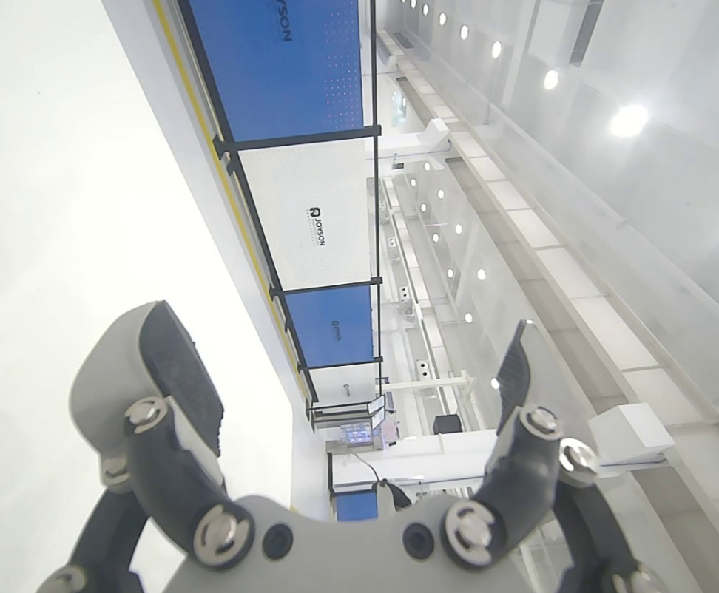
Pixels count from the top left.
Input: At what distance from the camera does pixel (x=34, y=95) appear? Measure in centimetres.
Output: 22.9
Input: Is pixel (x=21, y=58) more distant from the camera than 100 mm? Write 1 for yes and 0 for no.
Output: 1
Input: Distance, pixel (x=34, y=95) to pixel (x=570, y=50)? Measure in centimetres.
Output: 555.5
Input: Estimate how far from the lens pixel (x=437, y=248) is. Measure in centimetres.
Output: 705.8
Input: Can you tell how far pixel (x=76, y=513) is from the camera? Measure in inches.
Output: 8.9
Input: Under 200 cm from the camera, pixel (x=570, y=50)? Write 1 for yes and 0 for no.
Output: 0
